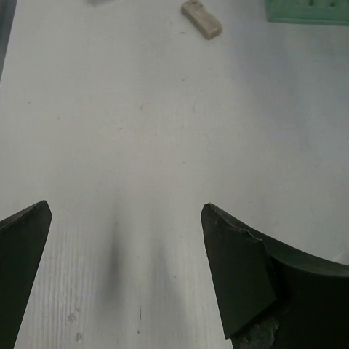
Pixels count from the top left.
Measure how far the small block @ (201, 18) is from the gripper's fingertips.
~0.278 m
